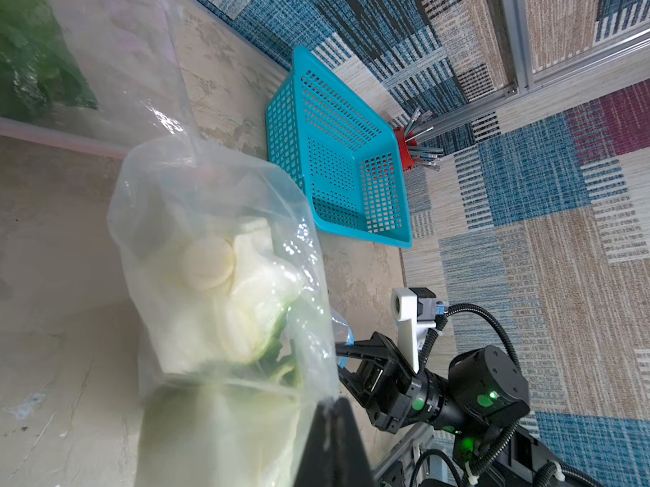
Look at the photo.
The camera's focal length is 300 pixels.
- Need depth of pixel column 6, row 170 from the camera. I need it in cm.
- Roughly 24.8 cm from the viewpoint.
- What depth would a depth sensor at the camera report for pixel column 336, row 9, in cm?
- Somewhere near 50.7 cm.
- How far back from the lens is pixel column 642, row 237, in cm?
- It's roughly 56.2 cm from the lens.
